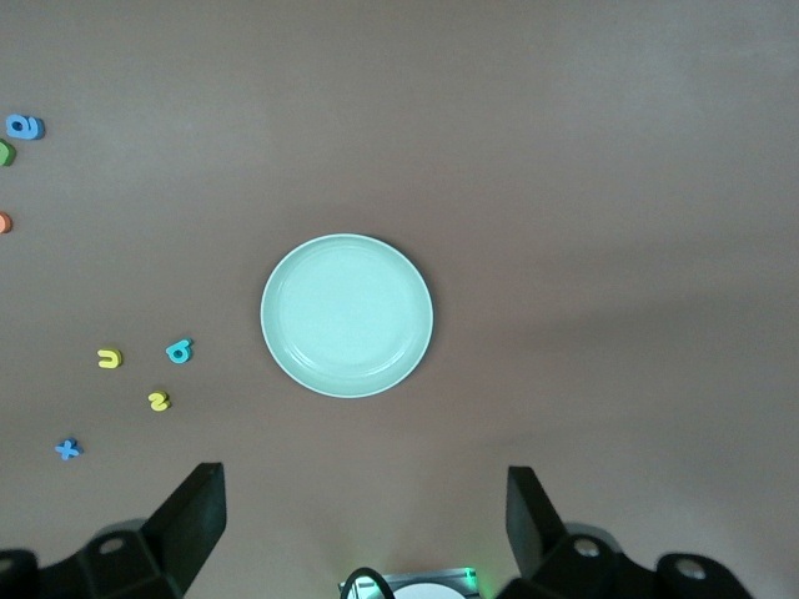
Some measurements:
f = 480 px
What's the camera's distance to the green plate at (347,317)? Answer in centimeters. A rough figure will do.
Around 58 cm.
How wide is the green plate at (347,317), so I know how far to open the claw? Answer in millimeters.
Around 201 mm.
